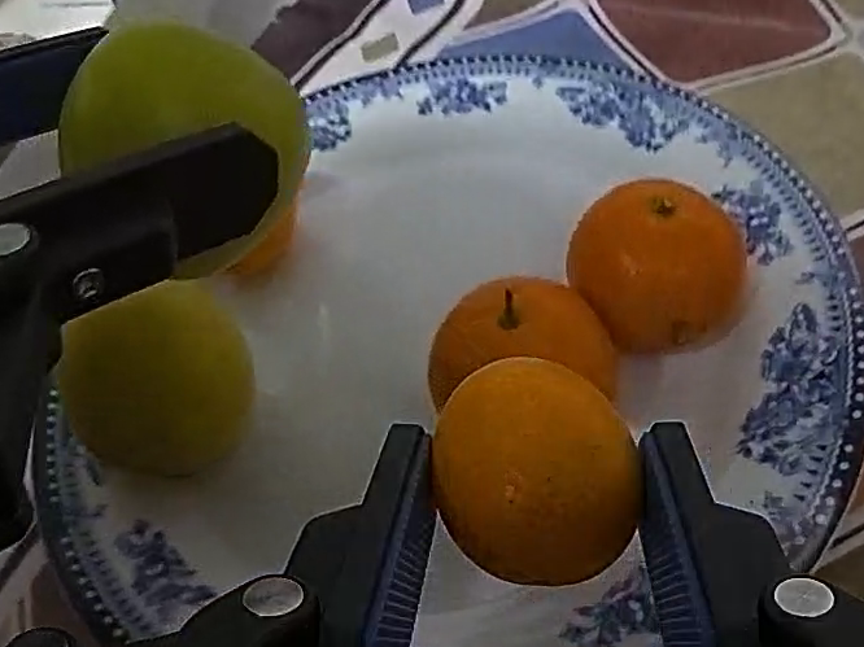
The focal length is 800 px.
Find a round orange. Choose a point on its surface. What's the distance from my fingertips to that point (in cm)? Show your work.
Where the fingertips would meet: pixel (542, 451), depth ≈ 12.9 cm
Round orange: pixel (520, 313), depth ≈ 16.0 cm
Forward = object depth - fingertip depth = 16.0 - 12.9 = 3.1 cm
Right of the fingertips ≈ -0.4 cm
Down from the fingertips ≈ -2.0 cm
Distance = √(forward² + right² + down²) = √(3.1² + (-0.4)² + (-2.0)²) = 3.7 cm
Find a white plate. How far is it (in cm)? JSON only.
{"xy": [456, 173], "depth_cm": 24.1}
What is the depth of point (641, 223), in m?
0.175
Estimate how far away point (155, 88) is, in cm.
12.6
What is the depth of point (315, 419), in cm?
18.7
